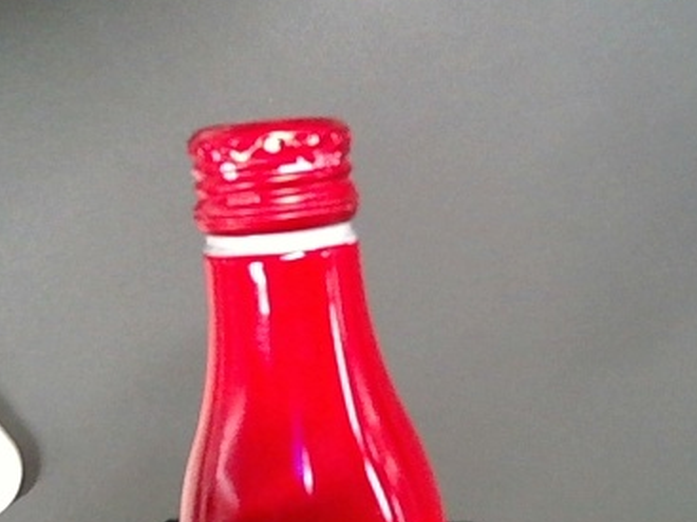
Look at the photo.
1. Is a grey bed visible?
Nope.
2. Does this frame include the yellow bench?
Nope.
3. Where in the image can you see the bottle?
(308, 477)
